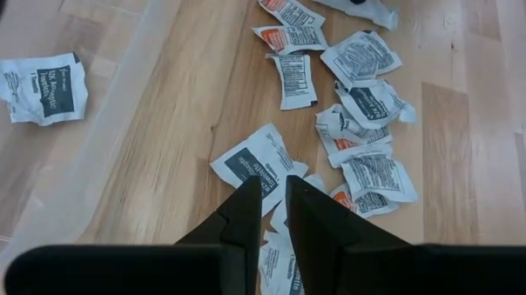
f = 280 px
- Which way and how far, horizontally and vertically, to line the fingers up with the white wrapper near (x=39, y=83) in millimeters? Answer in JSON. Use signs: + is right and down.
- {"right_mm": -148, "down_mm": -29}
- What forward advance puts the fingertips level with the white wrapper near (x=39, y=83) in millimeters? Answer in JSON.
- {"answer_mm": 88}
